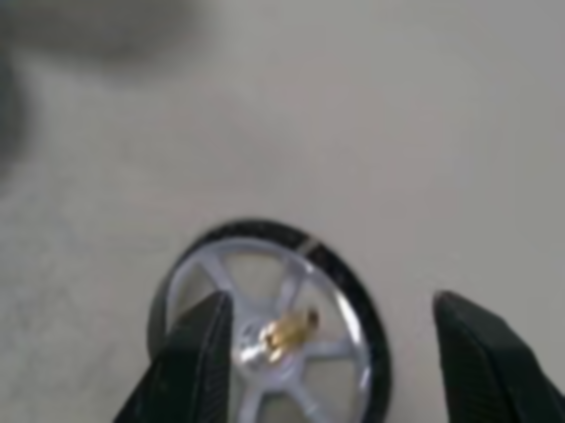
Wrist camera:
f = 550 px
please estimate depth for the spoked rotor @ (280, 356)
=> 17.3 centimeters
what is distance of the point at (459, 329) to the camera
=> 8.9 centimeters
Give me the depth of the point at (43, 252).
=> 16.8 centimeters
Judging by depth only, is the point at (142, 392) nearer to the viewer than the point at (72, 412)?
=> yes
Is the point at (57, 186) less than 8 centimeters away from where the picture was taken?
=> no
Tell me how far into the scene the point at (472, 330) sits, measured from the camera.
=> 8.5 centimeters
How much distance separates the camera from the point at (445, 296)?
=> 9.9 centimeters
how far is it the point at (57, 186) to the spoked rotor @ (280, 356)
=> 9.1 centimeters
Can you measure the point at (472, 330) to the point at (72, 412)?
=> 11.2 centimeters
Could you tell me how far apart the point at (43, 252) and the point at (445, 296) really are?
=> 12.3 centimeters
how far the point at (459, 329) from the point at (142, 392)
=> 5.0 centimeters
